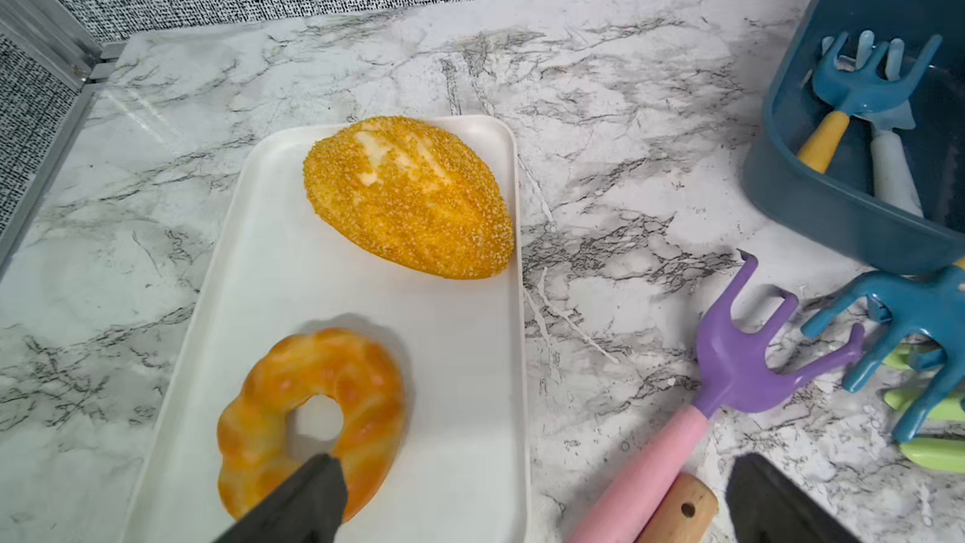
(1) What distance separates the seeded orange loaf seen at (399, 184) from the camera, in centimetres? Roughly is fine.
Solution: 26
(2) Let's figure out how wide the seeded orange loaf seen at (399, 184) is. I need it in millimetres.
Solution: 88
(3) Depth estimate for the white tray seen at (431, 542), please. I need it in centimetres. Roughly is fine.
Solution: 22
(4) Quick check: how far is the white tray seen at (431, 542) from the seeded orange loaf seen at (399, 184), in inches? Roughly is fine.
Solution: 7
